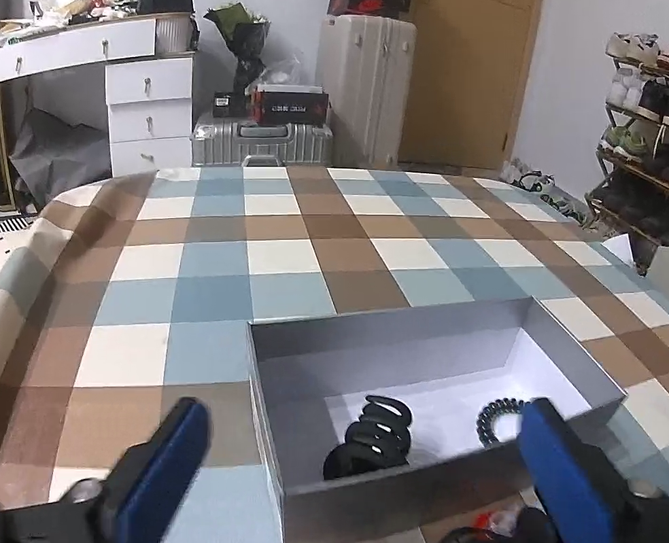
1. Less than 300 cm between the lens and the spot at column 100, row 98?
Yes
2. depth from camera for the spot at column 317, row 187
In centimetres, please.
It's roughly 56.4 cm from the lens.
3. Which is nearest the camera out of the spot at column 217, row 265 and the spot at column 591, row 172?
The closer one is the spot at column 217, row 265.
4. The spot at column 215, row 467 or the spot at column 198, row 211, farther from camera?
The spot at column 198, row 211 is more distant.
